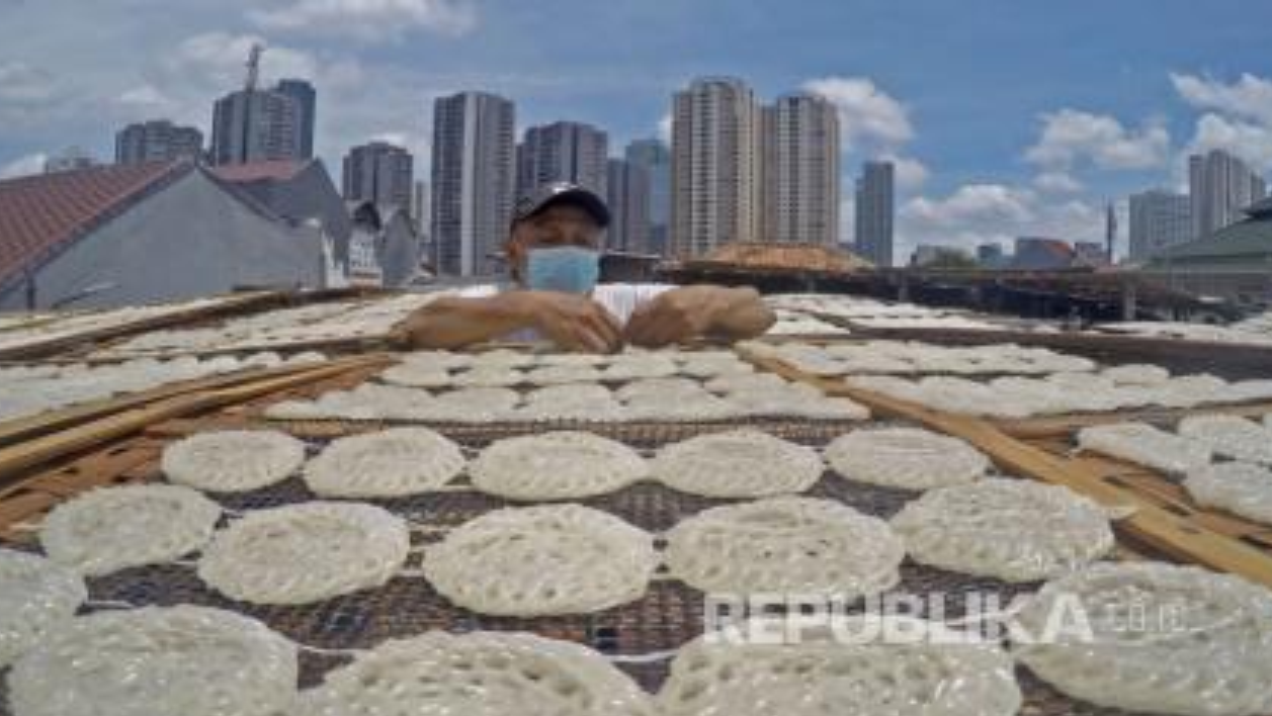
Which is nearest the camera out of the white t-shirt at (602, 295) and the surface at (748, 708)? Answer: surface at (748, 708)
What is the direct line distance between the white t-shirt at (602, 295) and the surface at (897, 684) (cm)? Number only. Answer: 152.6
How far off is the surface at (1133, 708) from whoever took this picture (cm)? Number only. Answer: 60.3
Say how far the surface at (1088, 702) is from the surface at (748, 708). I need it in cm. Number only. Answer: 21.4
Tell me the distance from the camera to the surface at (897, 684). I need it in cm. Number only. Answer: 61.1
